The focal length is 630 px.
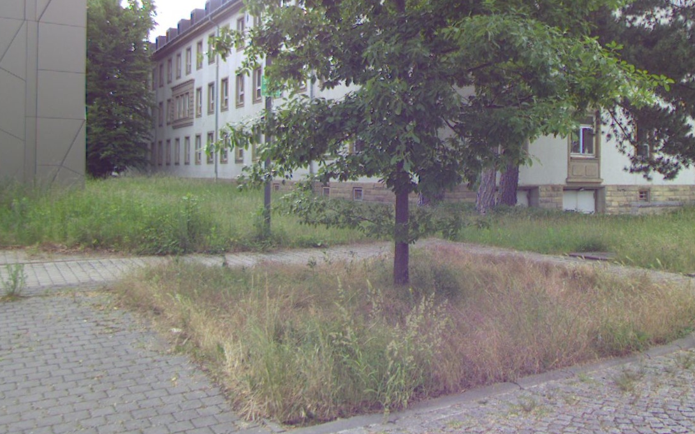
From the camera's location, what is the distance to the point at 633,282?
6.97 metres

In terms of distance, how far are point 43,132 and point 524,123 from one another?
14369 mm

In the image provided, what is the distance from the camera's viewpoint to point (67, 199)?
12.8 metres

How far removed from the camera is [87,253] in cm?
1068

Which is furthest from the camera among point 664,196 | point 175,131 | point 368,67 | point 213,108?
point 175,131

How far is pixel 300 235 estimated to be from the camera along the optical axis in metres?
12.4

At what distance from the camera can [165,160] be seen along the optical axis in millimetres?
55644

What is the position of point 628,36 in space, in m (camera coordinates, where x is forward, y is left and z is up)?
(14.88, -6.86, 4.23)

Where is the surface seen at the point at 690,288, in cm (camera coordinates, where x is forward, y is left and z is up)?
(670, -365, -72)

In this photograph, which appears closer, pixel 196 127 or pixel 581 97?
pixel 581 97

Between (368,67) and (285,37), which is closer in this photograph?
(368,67)

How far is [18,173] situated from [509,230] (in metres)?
12.4

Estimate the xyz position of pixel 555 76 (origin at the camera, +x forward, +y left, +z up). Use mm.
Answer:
(7392, -2504, 1618)

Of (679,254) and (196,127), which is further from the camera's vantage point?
(196,127)

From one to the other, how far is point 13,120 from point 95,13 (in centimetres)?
3357

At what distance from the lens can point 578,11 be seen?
6972mm

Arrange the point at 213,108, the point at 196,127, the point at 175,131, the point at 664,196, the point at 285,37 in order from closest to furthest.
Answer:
the point at 285,37
the point at 664,196
the point at 213,108
the point at 196,127
the point at 175,131

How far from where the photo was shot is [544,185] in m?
26.1

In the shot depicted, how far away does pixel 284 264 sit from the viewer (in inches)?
359

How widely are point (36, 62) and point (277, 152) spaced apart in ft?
38.7

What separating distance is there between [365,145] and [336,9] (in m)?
2.26

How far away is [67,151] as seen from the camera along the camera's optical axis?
16.9 m

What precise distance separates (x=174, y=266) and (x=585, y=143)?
2433 centimetres
